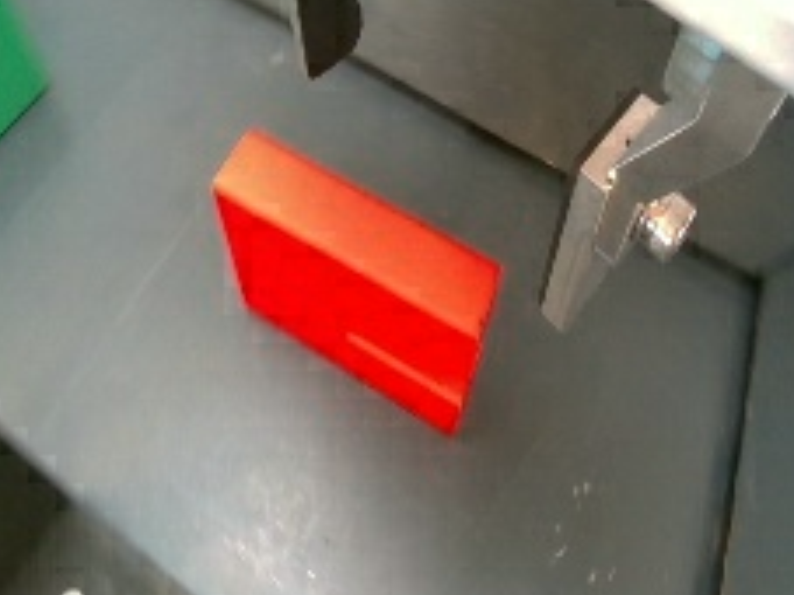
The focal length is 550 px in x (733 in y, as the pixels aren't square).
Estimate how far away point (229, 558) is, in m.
0.197
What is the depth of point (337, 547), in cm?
20.1
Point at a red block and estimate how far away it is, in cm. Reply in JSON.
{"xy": [383, 295], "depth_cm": 18.1}
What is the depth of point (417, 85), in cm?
29.5
